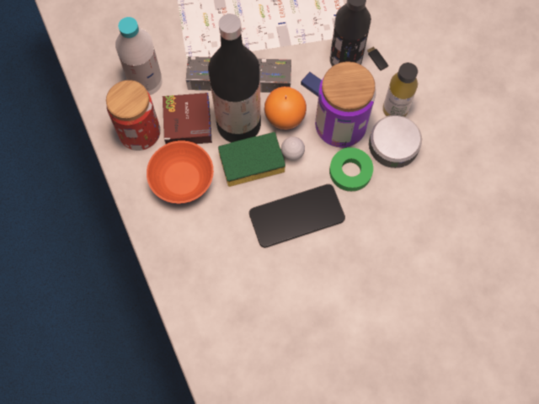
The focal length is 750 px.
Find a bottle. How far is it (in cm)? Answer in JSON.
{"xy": [235, 83], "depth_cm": 107.6}
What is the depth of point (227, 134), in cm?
123.3
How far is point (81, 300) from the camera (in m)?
2.023
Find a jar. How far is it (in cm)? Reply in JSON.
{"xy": [133, 115], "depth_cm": 114.2}
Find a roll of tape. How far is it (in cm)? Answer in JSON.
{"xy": [356, 159], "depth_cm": 122.9}
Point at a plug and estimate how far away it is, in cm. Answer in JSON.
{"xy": [377, 58], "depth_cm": 130.8}
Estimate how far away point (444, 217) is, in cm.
121.4
